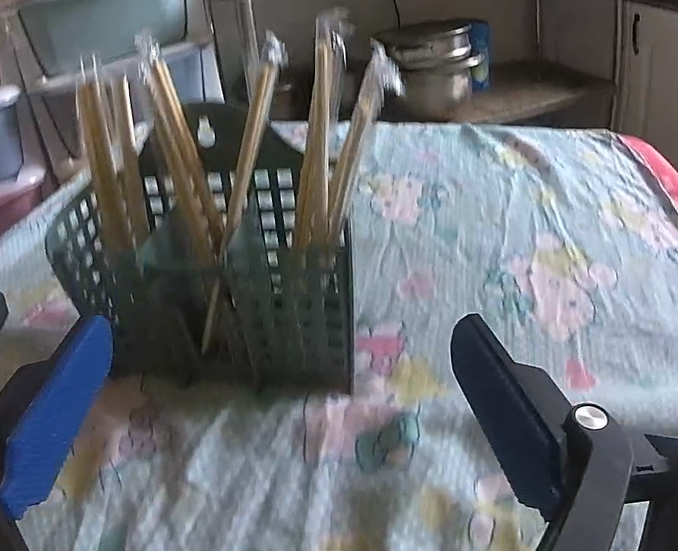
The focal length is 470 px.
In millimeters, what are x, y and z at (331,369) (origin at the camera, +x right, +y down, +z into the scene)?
(-4, 57, 278)

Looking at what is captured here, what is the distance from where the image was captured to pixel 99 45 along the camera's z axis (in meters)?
0.631

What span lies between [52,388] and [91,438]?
214mm

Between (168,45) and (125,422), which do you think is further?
(168,45)

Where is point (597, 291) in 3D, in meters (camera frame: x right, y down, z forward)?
(0.203, 0.020, 0.326)

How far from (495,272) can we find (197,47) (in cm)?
62.4

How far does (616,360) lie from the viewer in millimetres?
272

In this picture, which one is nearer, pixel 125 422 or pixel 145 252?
pixel 145 252

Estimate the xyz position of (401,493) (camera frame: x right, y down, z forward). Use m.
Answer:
(0.035, 0.115, 0.224)

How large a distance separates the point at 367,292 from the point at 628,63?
1.359m

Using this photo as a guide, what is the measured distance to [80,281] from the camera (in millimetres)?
247

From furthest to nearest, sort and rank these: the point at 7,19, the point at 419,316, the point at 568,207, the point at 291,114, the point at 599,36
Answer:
the point at 599,36, the point at 291,114, the point at 7,19, the point at 568,207, the point at 419,316

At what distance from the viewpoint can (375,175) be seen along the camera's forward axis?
505 millimetres

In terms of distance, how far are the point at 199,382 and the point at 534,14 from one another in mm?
1651

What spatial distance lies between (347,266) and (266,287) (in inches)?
1.74

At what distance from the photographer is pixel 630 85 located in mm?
1179

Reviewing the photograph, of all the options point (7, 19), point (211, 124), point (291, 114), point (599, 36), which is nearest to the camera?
point (211, 124)

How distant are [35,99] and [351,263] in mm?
747

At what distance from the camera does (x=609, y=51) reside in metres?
1.172

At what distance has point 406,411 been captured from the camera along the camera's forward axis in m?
0.259

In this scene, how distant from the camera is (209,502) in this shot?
8.79 inches

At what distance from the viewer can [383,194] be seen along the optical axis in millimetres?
469

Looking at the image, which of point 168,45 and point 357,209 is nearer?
point 357,209
